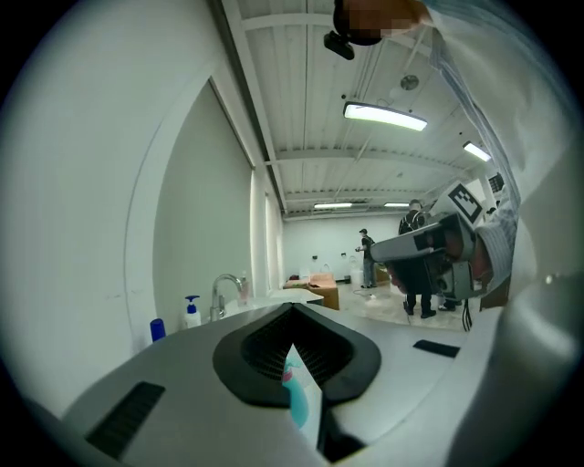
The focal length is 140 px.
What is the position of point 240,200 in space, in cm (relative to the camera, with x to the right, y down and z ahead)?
(-65.3, -43.0, 164.4)

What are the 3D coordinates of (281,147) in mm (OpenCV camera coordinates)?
(-199, -1582, 2252)

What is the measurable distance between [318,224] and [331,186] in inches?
63.68

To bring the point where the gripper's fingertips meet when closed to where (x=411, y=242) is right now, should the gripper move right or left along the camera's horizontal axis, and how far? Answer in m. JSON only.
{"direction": "right", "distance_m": 0.143}

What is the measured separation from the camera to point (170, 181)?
55.9cm

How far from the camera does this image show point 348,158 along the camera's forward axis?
7.602 ft

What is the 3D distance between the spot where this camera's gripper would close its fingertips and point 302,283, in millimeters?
2847

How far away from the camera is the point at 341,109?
4.905ft

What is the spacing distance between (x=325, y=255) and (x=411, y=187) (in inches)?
156.34

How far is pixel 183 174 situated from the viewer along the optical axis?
0.663 metres

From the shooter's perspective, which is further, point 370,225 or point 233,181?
point 370,225

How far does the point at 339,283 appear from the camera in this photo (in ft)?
15.862

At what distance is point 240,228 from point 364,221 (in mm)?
4827

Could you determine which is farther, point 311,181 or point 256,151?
point 311,181

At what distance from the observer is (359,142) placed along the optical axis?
2.138 m

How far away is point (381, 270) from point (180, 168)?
5607mm

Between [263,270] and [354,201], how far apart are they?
163.45 inches

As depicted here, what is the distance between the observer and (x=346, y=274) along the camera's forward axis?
486.5 cm

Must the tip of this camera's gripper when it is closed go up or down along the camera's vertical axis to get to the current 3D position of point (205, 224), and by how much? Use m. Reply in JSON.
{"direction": "up", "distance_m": 0.122}

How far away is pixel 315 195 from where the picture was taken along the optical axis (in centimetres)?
421.0

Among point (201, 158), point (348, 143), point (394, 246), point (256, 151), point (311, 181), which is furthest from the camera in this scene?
point (311, 181)

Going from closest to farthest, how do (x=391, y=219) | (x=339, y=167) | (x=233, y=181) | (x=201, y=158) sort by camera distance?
(x=201, y=158) < (x=233, y=181) < (x=339, y=167) < (x=391, y=219)

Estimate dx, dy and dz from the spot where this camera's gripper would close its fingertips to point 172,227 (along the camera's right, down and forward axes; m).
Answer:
(-0.630, -0.088, 0.469)

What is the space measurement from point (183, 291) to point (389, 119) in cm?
260.9

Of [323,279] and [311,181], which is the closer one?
[323,279]

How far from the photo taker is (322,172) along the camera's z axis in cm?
317.0

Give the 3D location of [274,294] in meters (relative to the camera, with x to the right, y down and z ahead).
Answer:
(-0.324, 1.067, 2.323)
